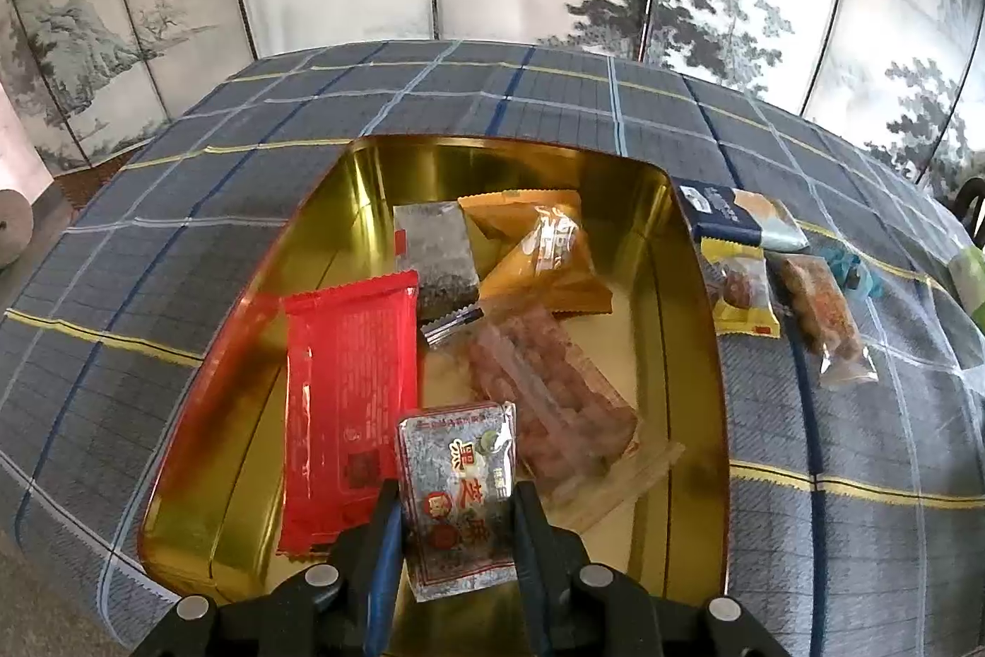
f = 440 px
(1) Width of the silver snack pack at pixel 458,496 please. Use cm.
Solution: 2.8 centimetres, roughly.
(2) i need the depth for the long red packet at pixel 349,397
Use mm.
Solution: About 163 millimetres.
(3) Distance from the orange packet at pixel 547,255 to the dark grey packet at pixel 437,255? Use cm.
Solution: Approximately 5.0 centimetres.
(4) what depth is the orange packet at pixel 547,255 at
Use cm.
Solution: Approximately 18.8 centimetres.
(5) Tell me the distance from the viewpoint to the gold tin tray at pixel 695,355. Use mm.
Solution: It's about 151 millimetres away.
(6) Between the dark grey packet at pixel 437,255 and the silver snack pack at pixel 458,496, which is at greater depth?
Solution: That would be the dark grey packet.
